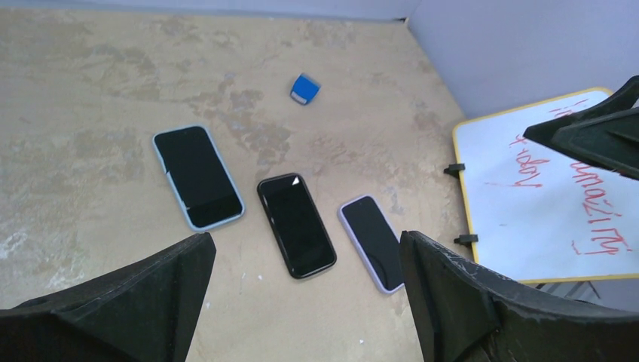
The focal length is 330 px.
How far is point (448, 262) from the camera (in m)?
0.102
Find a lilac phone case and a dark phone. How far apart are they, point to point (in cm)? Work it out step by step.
Lilac phone case: pixel (384, 290), depth ≈ 48.2 cm
Dark phone: pixel (369, 230), depth ≈ 51.7 cm
Gap across the image ≈ 8.7 cm
Depth gap = 51.7 - 48.2 = 3.5 cm
Total distance = √(gap across the image² + depth gap²) = √(8.7² + 3.5²) = 9.4 cm
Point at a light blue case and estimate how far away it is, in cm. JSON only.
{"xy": [180, 203], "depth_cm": 40.9}
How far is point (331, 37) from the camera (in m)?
0.708
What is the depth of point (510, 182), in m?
0.597
